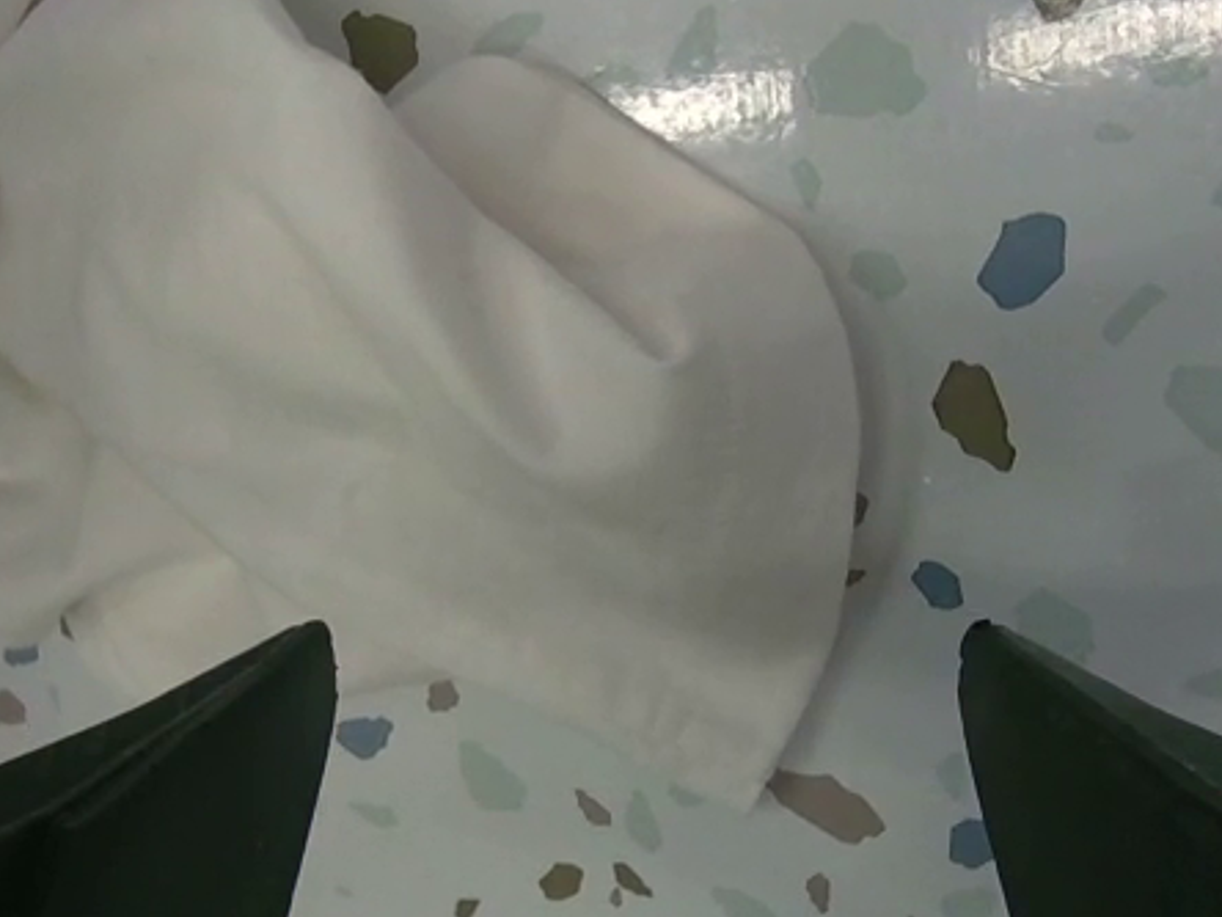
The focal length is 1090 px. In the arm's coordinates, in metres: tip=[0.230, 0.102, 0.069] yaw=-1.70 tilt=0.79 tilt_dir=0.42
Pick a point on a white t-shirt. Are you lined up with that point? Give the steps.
White t-shirt: at (444, 392)
Going straight down, the gripper lands at: (781, 563)
Offset right in the picture ≈ -0.046 m
Offset up in the picture ≈ 0.032 m
Picture right, in the arm's axes = (cos(yaw), sin(yaw)) = (cos(-1.70), sin(-1.70)) = (-0.129, -0.992)
Picture up, in the arm's axes = (-sin(yaw), cos(yaw)) = (0.992, -0.129)
Move = offset right × picture right + offset up × picture up = -0.046 × (-0.129, -0.992) + 0.032 × (0.992, -0.129) = (0.038, 0.042) m
Goal = tip + move = (0.230, 0.102) + (0.038, 0.042) = (0.268, 0.144) m
Distance to move = √(0.038² + 0.042²) = 0.057 m
Lined up (within 0.02 m)? 0.057 ≥ 0.02, so no
